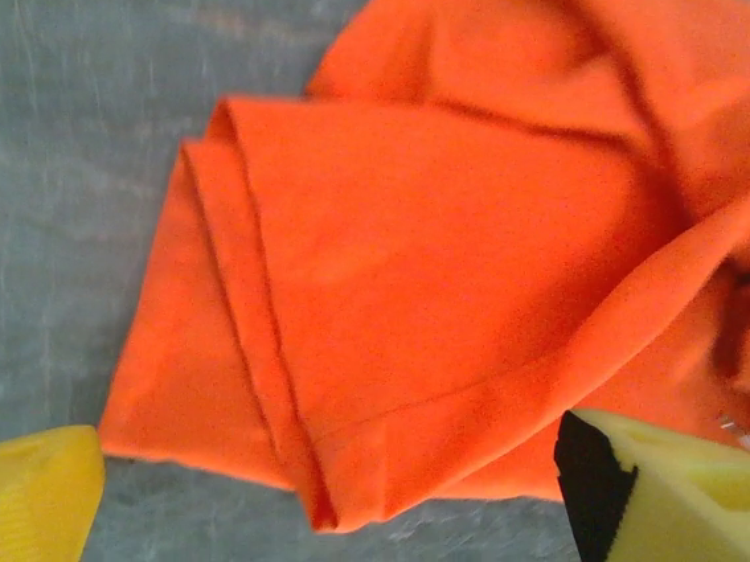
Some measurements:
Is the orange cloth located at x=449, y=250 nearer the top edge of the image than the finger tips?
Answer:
Yes.
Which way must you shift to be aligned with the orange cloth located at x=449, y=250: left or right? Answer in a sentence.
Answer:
To bring the tool in line with the orange cloth located at x=449, y=250, nudge it right.
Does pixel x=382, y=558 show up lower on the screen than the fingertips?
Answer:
Yes.
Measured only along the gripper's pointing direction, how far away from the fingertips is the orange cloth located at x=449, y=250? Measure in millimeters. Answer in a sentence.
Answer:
The fingertips would draw level with the orange cloth located at x=449, y=250 after a forward move of 130 mm.
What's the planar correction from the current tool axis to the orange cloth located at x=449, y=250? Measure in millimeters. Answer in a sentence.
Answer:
In the gripper frame, pointing the fingers straight at the orange cloth located at x=449, y=250 calls for a shift of 52 mm to the right and 26 mm down.
